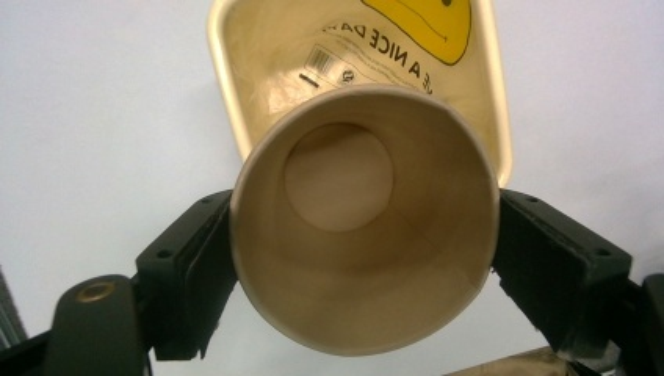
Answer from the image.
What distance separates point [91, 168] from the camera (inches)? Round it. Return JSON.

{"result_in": 12}

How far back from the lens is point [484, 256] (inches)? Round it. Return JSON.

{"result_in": 3}

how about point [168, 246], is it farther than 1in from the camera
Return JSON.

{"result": true}

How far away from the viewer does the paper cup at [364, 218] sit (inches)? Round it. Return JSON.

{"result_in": 6}

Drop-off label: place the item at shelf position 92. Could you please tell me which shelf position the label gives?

Shelf position 92

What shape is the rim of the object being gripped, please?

The rim is round.

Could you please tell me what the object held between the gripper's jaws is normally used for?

Holding drinks

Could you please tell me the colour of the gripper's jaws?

The gripper's jaws are black.

